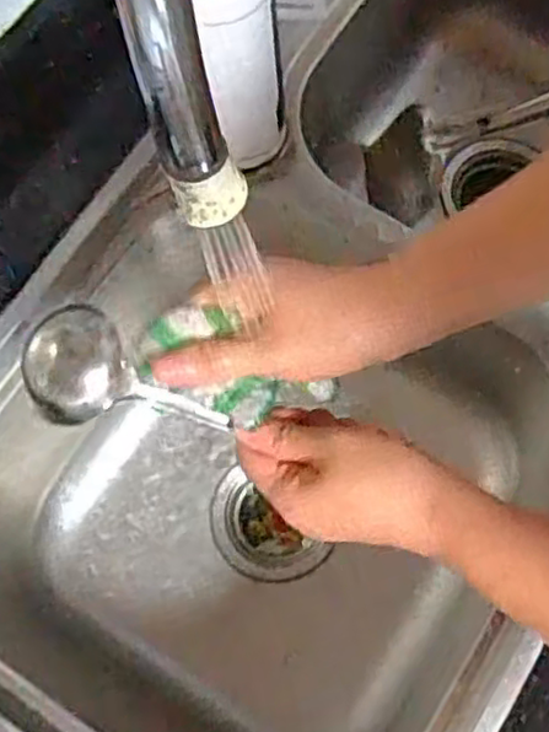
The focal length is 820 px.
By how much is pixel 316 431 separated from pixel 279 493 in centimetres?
3.7

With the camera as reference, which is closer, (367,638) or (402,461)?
(402,461)

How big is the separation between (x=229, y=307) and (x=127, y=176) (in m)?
0.22

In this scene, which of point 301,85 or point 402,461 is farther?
point 301,85

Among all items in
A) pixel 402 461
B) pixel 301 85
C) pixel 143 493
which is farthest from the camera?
pixel 143 493

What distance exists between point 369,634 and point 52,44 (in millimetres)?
502

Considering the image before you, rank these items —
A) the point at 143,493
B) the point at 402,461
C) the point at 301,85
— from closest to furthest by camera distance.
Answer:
the point at 402,461
the point at 301,85
the point at 143,493

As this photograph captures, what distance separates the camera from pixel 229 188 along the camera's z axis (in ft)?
0.95

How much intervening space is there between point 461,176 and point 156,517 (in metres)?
0.42

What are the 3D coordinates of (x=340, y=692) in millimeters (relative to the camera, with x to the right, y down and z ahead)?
(53, 248, 631)

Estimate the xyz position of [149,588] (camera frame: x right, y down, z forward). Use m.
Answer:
(-0.098, 0.179, 0.677)

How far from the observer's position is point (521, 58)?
739mm

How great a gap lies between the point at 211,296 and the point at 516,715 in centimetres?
28.4

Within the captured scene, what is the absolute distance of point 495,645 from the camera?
0.48 meters

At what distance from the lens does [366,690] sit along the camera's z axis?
618 mm

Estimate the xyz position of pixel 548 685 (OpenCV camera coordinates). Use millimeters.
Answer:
(153, 176, 447)

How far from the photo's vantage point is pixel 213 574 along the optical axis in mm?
680

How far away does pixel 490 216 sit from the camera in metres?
0.38

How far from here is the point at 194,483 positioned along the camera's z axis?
69.9 centimetres

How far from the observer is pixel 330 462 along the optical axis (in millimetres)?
404

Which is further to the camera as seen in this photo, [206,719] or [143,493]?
[143,493]

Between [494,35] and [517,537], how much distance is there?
0.53 meters

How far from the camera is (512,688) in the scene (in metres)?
0.46
